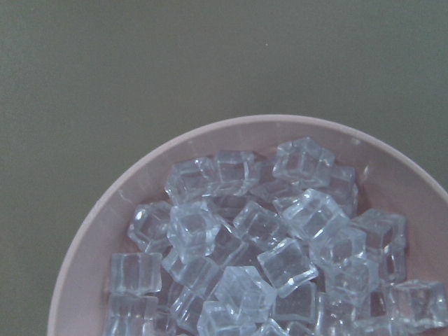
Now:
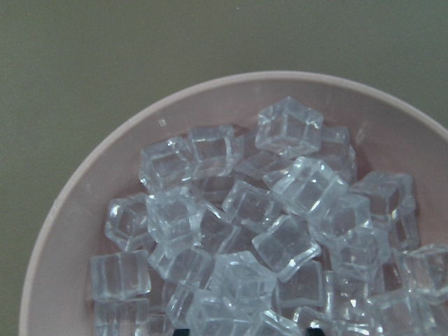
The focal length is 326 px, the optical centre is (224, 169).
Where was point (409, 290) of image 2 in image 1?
[392, 318]
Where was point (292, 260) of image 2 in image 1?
[291, 279]
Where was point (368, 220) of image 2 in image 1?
[363, 252]
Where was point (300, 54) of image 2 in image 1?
[318, 90]
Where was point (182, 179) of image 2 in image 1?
[203, 195]
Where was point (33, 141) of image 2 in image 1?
[64, 139]
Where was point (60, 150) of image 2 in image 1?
[88, 149]
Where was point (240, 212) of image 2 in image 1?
[250, 230]
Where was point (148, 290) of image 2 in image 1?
[158, 290]
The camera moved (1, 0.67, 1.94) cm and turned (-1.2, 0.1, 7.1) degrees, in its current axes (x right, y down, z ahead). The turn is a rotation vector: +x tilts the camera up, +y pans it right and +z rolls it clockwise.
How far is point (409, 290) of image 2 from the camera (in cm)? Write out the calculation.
In image 1: (392, 318)
Lens distortion: small
Corrected for the turn = (392, 318) rotated by (1.2, -0.1, -7.1) degrees = (406, 288)
Disparity in x = 406 - 409 = -3 px, too small to triangulate
Depth by eye: about 15.1 cm
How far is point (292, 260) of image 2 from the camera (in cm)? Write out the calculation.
In image 1: (291, 279)
Lens distortion: small
Corrected for the turn = (291, 279) rotated by (1.2, -0.1, -7.1) degrees = (303, 262)
Disparity in x = 303 - 292 = 11 px
Pixels from centre = 303 - 224 = 79 px
Depth = (focal length * move right - pixels from centre * move ahead) / disparity = (326 * 1 - 79 * 1.94) / 11 = (326 - 153.26) / 11 = 172.74 / 11 = 15.7 cm
